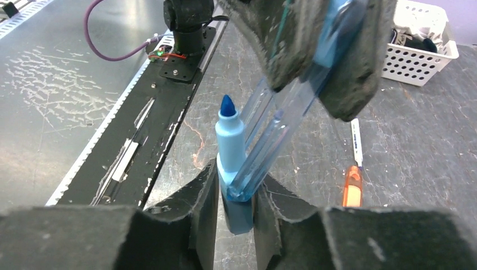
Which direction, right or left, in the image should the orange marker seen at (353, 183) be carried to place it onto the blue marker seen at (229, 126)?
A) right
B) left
B
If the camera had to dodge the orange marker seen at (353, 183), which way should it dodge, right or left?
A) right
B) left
B
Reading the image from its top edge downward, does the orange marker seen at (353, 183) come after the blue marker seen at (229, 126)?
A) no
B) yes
B
